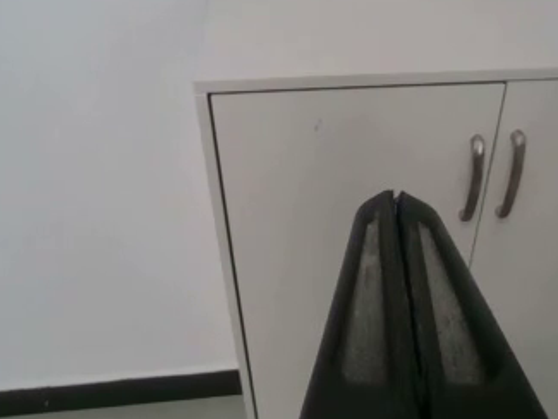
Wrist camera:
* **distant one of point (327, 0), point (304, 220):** point (327, 0)
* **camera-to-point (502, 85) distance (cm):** 43.6
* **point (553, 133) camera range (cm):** 46.4
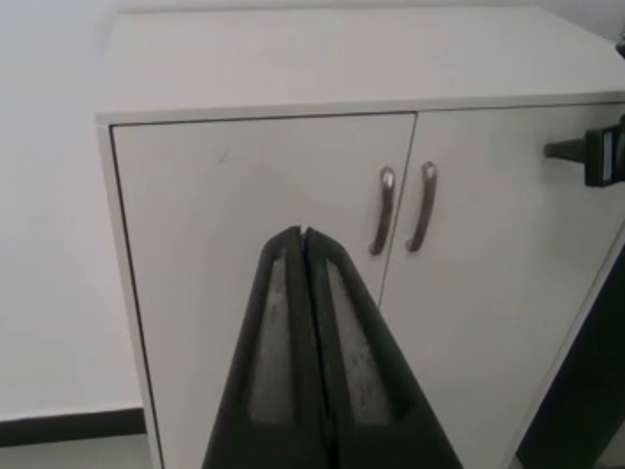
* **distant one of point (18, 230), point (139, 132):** point (18, 230)
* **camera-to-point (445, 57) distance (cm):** 54.3
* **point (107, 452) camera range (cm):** 97.4
